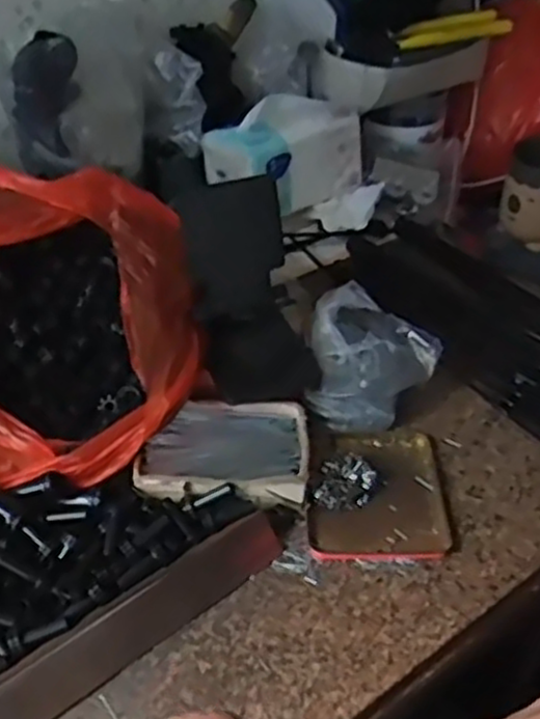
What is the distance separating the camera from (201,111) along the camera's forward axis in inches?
32.26

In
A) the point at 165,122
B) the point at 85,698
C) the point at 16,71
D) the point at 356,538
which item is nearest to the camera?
the point at 85,698

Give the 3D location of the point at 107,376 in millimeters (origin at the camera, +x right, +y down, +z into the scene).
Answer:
(-126, 14, 605)

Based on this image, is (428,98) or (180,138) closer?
(180,138)

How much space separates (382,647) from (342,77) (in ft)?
1.977

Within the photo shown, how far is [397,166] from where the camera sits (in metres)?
0.875

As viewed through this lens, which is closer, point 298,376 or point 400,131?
point 298,376

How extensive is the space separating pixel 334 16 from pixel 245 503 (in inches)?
22.36

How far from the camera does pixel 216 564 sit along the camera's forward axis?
0.532m

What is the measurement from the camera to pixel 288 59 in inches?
33.50

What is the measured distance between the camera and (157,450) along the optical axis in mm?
598

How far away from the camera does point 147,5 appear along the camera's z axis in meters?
0.889

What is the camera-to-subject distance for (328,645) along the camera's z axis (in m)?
0.497

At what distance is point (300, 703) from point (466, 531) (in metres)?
0.183

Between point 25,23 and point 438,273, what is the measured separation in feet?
1.580

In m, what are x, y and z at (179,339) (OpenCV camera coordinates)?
(-0.069, -0.014, 0.598)

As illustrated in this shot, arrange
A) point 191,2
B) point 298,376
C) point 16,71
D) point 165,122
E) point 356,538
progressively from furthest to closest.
point 191,2 > point 165,122 > point 16,71 > point 298,376 > point 356,538

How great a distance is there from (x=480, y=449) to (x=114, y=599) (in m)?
0.312

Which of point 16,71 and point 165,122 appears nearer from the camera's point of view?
point 16,71

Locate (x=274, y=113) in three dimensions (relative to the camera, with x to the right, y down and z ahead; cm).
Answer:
(0.3, -23.5, 78.9)

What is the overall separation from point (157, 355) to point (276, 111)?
32.8cm

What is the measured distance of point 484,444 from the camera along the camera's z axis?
0.639 m

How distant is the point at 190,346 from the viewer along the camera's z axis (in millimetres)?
602
